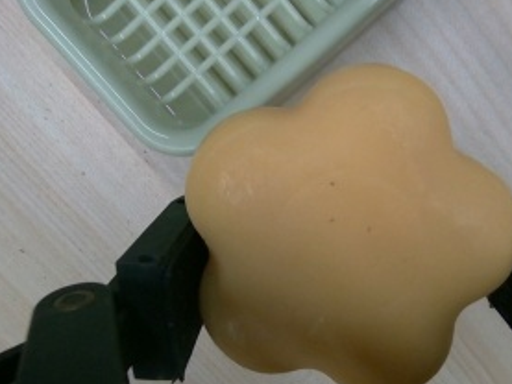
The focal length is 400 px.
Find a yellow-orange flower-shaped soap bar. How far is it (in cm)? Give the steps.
Pixel: (357, 224)
Endpoints: (244, 113), (439, 366)
Span in pixels = √((439 − 244)² + (366 − 113)²) = 319 px
Physical span ≈ 5.9 cm
Depth = focal length × physical span ÷ span in pixels = 400 × 5.9 ÷ 319 = 7.4 cm
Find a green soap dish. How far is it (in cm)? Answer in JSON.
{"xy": [191, 45], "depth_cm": 14.4}
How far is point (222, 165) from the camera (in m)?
0.070
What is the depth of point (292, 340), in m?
0.076
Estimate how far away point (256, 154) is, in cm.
7.0
